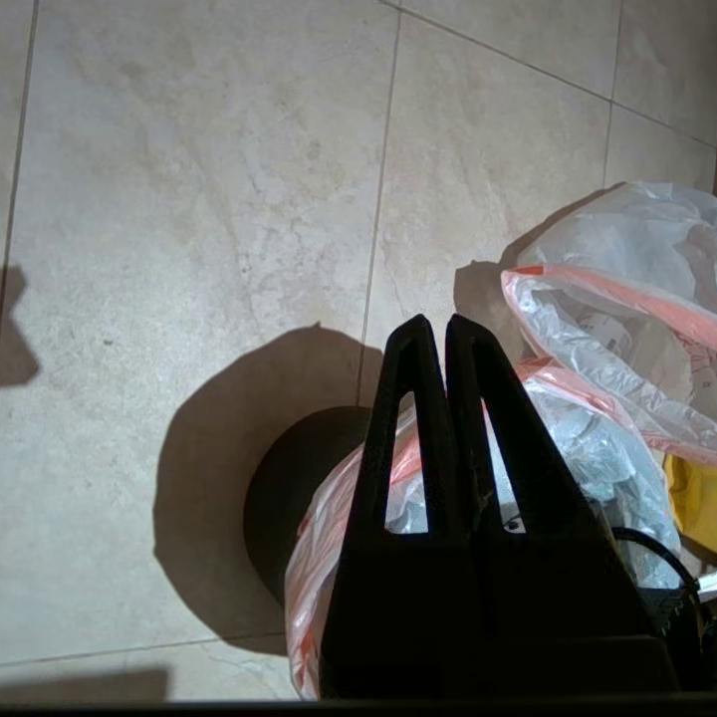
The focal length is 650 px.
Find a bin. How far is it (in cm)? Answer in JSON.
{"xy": [287, 478], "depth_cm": 52.4}
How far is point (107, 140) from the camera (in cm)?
51.2
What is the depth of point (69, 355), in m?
0.508
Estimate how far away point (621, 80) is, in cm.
77.0
